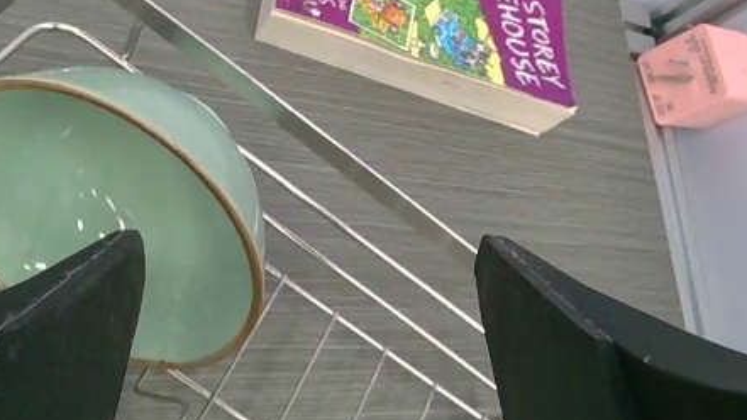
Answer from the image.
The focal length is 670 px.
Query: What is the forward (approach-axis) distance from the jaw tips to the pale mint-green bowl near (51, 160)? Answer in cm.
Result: 6cm
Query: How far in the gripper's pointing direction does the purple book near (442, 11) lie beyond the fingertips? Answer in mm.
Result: 248mm
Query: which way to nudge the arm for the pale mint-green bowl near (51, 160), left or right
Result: left
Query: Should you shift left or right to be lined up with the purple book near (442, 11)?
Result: right
